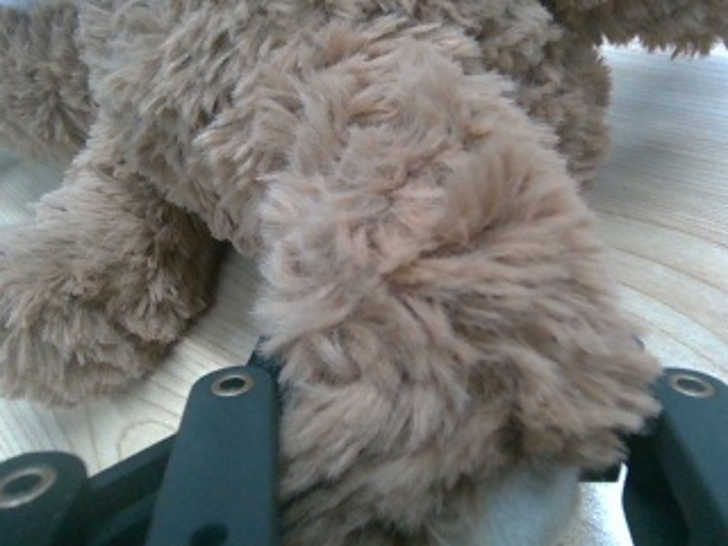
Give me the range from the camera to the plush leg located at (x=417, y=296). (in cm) 6.6
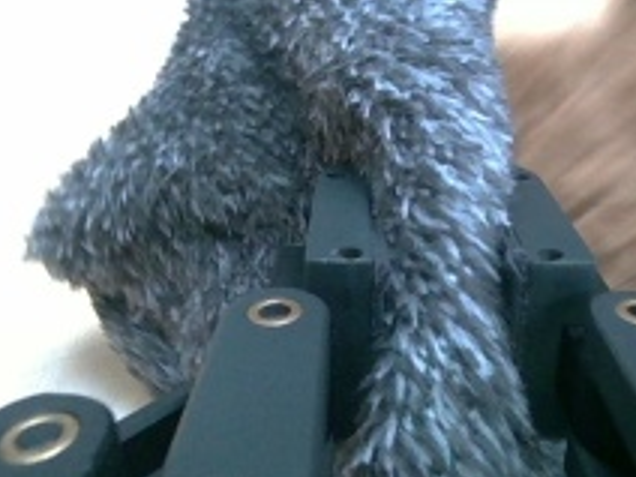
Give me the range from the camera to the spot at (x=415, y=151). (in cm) 9.1
